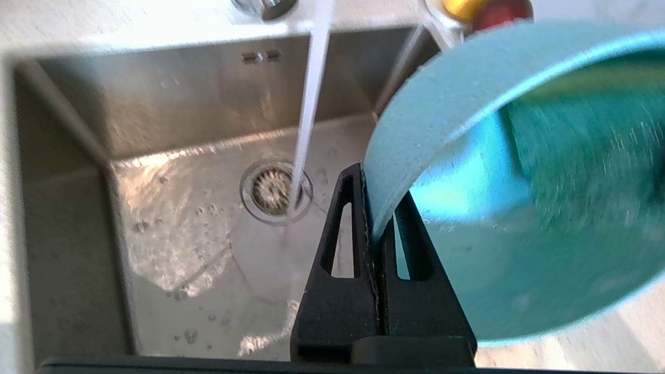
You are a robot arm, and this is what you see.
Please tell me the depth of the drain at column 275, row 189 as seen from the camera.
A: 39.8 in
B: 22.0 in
B
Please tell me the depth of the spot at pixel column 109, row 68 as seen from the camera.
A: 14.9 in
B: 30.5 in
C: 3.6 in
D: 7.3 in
A
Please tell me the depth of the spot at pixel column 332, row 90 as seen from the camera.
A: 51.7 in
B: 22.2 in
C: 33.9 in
B
